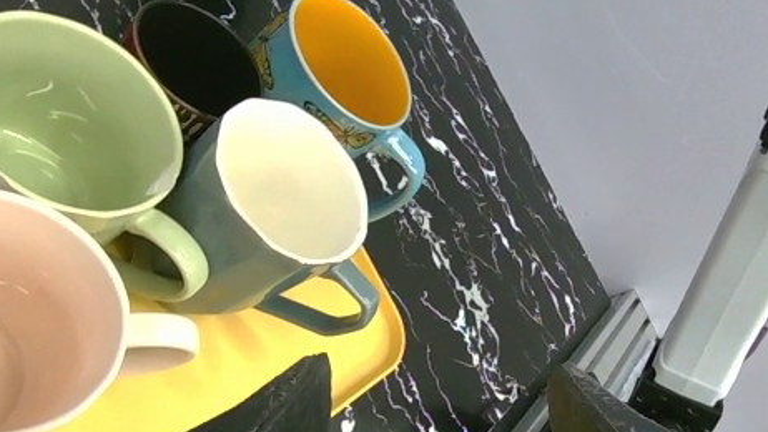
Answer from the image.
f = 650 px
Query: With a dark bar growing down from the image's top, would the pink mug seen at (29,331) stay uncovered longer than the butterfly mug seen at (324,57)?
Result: Yes.
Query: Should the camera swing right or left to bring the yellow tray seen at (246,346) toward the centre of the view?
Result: Left.
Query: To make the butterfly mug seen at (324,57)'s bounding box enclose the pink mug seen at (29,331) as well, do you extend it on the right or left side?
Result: Left.
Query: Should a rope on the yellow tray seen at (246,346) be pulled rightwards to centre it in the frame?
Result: Yes.
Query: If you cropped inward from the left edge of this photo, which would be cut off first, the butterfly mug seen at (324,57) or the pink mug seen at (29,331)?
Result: The pink mug.
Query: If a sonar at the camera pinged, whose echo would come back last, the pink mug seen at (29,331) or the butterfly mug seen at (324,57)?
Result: The butterfly mug.
